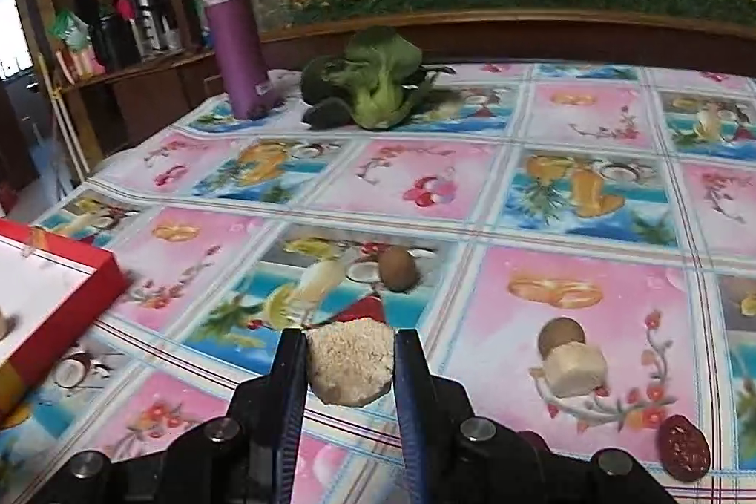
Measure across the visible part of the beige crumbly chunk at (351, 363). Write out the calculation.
True span ≈ 2.3 cm
Edge pixels: (349, 321), (354, 405)
Apparent span = sqrt((354 - 349)^2 + (405 - 321)^2) = 84 px
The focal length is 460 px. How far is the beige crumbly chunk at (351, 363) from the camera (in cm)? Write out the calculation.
Distance = focal length * true span / apparent span = 460 * 2.3 / 84 = 12.6 cm
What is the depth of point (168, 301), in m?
0.283
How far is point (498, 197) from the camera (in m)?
0.315
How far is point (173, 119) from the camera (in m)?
1.585
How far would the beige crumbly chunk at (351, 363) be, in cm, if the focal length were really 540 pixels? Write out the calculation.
Distance = focal length * true span / apparent span = 540 * 2.3 / 84 = 14.8 cm
